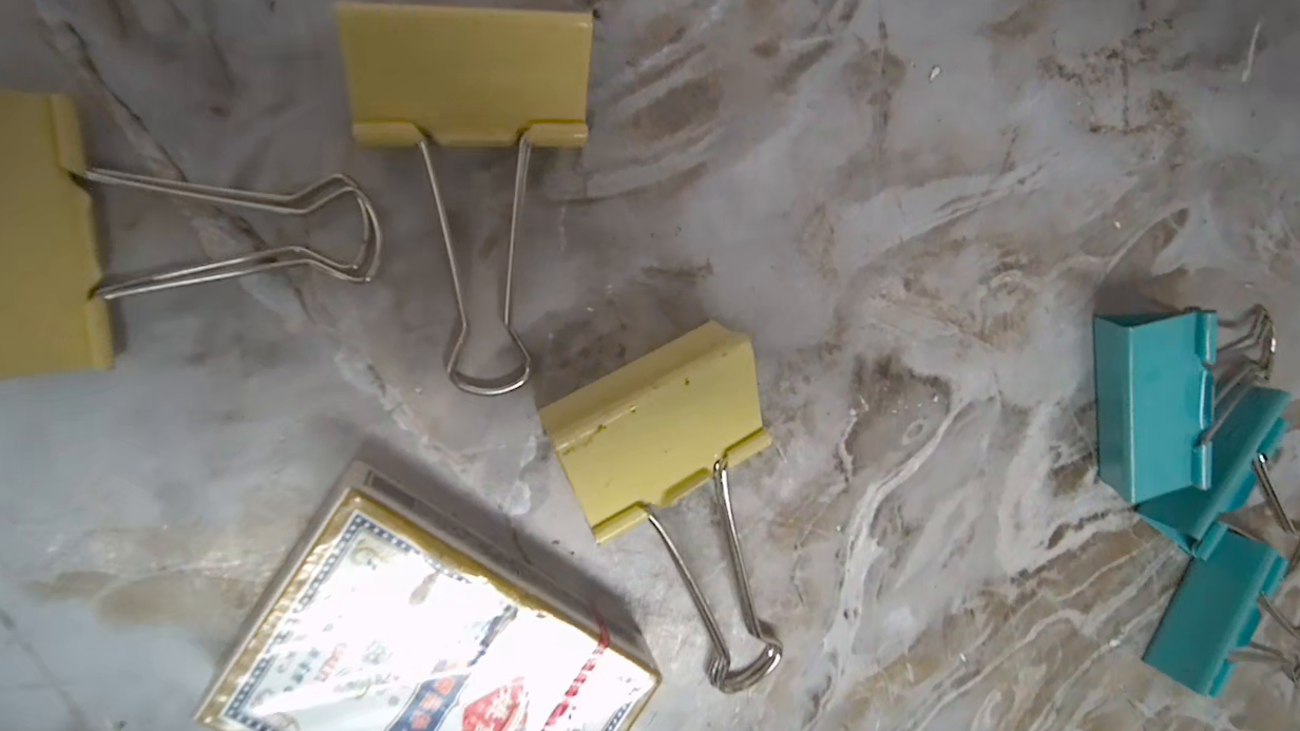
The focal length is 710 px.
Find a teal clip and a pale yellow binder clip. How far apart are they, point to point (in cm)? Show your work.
Teal clip: pixel (1154, 352), depth ≈ 20.1 cm
Pale yellow binder clip: pixel (654, 431), depth ≈ 16.7 cm
Offset in the image plane ≈ 14.4 cm
Depth offset = 20.1 - 16.7 = 3.4 cm
Total distance = √(offset in the image plane² + depth offset²) = √(14.4² + 3.4²) = 14.8 cm
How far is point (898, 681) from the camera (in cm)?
22.3
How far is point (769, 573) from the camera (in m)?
0.20
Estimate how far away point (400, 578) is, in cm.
15.8
